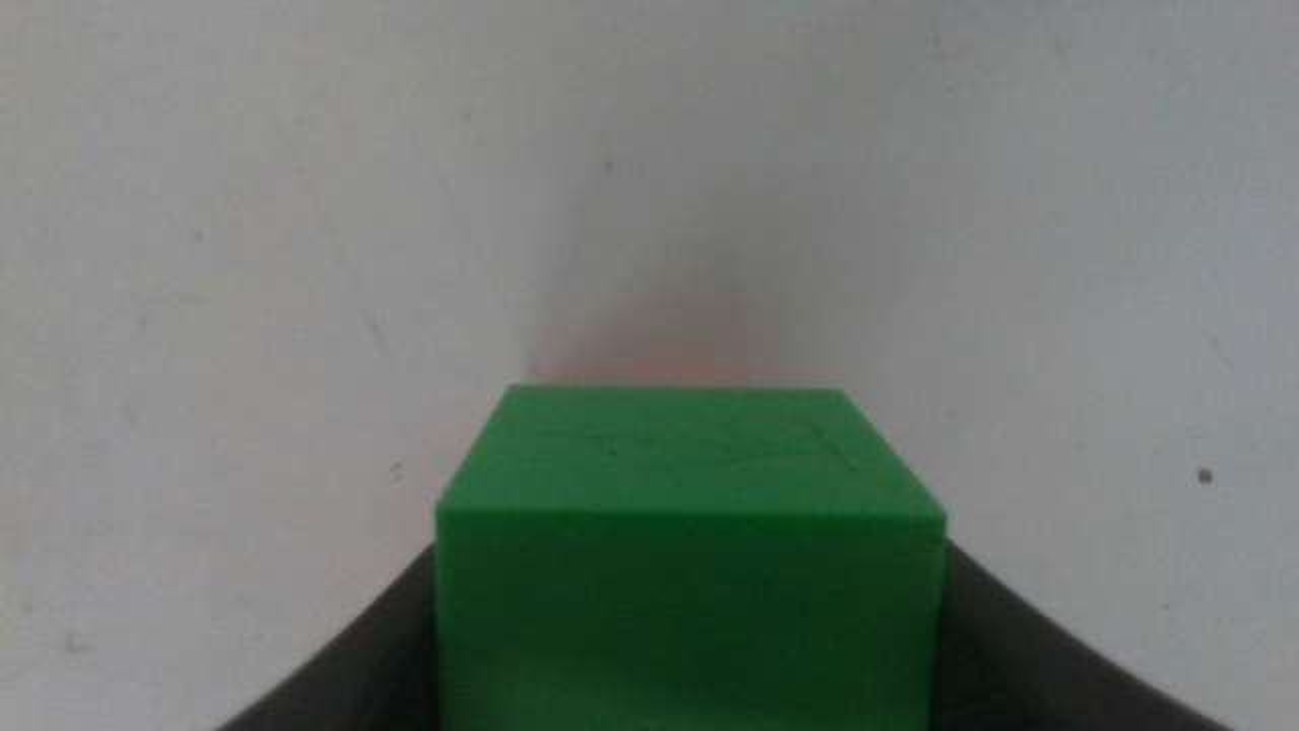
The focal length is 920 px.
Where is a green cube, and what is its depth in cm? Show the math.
Position in the image: (693, 528)
Opposite edges: (437, 558), (942, 558)
Apparent size = 942 − 437 = 505 px
True size ≈ 5.5 cm
Depth = focal length × true size ÷ apparent size = 920 × 5.5 ÷ 505 = 10.0 cm
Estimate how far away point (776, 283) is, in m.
0.19
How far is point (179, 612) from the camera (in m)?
0.19
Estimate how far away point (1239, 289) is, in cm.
19.5
